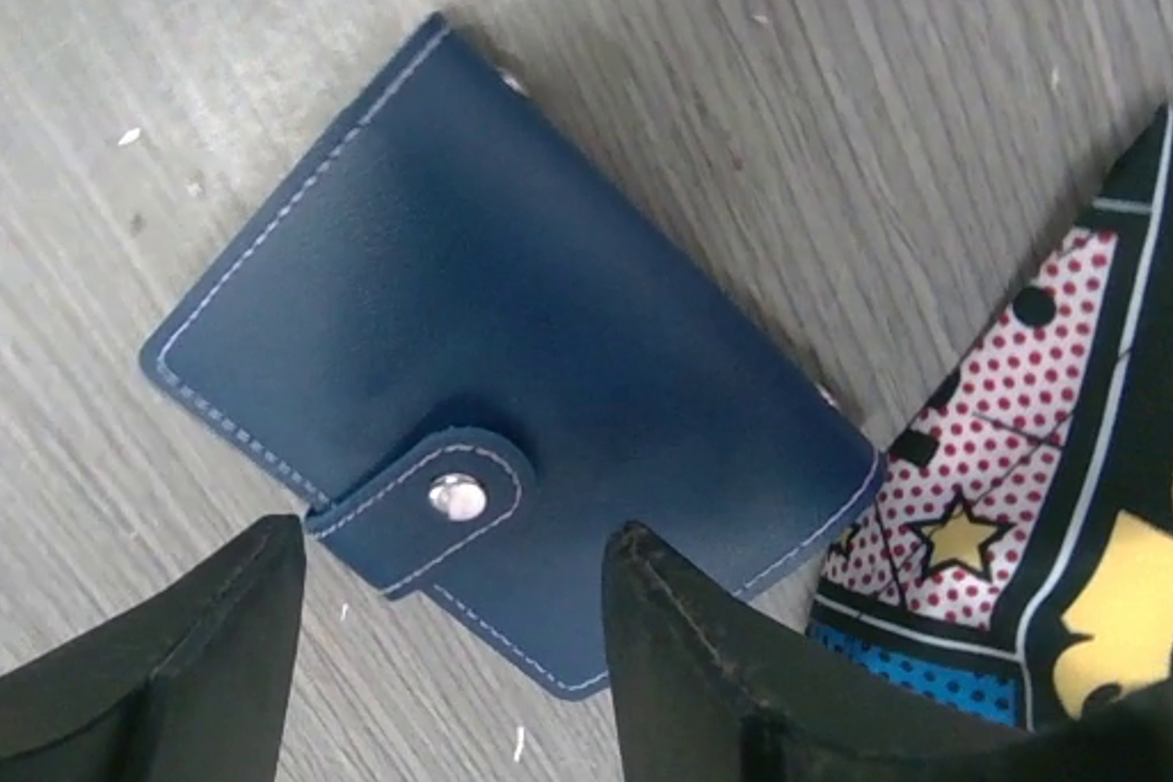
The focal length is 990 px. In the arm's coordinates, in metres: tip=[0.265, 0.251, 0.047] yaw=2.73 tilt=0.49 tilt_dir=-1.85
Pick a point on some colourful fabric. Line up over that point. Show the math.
Colourful fabric: at (1160, 511)
Spot straight below the gripper: (452, 501)
Gap right in the picture: about 0.108 m
Gap up in the picture: about 0.005 m
Picture right, in the arm's axes = (cos(yaw), sin(yaw)) = (cos(2.73), sin(2.73)) = (-0.916, 0.400)
Picture up, in the arm's axes = (-sin(yaw), cos(yaw)) = (-0.400, -0.916)
Move = gap right * picture right + gap up * picture up = 0.108 * (-0.916, 0.400) + 0.005 * (-0.400, -0.916) = (-0.101, 0.039) m
New position = tip + move = (0.265, 0.251) + (-0.101, 0.039) = (0.164, 0.290) m
Length of the move = sqrt((-0.101)^2 + 0.039^2) = 0.108 m
Lined up already (within 0.02 m)? 0.108 >= 0.02, so no
